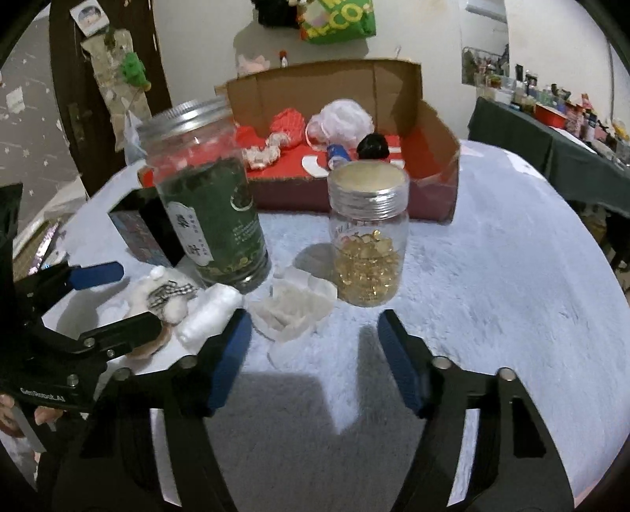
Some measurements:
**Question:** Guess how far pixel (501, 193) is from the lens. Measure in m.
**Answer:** 0.219 meters.

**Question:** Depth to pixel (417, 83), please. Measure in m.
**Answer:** 0.291 meters.

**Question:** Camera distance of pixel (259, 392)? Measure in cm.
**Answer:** 11.1 centimeters.

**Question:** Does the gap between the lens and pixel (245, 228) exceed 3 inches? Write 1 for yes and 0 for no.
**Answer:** 1

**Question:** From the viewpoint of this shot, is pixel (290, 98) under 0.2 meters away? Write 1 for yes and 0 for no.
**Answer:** 0

